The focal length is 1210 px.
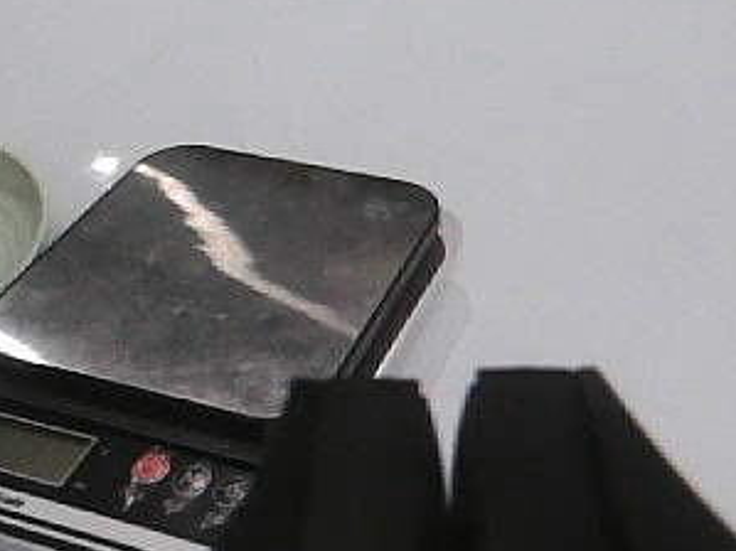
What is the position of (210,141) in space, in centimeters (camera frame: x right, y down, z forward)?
(-7.8, -6.7, 60.2)

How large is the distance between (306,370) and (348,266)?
55 mm

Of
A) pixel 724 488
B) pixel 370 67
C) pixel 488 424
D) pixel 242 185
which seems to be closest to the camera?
pixel 488 424

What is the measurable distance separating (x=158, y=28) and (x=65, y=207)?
0.621ft

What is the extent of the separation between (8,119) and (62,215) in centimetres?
10.3

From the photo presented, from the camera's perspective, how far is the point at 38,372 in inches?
16.71

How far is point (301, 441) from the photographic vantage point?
102 millimetres

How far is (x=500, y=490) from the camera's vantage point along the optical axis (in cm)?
9.5

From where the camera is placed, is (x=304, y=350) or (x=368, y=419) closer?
(x=368, y=419)

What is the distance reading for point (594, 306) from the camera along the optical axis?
0.484 m

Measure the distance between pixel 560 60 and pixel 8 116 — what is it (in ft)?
0.964

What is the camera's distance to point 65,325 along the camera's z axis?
0.436 metres

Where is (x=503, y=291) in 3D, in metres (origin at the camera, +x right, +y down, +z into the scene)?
(0.055, 0.006, 0.494)

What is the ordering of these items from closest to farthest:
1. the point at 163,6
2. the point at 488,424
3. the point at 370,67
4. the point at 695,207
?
the point at 488,424 → the point at 695,207 → the point at 370,67 → the point at 163,6

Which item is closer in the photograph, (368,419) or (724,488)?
(368,419)

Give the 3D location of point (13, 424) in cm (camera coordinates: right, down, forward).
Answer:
(-11.8, 4.9, 42.1)

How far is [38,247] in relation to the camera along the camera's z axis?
1.601 ft

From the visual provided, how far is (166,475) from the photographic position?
0.397 metres

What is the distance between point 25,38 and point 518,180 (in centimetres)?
32.1

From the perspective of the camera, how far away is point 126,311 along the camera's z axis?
0.440m

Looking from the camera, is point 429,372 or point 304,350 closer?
point 304,350

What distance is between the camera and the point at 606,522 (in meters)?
0.091

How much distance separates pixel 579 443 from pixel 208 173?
16.51 inches
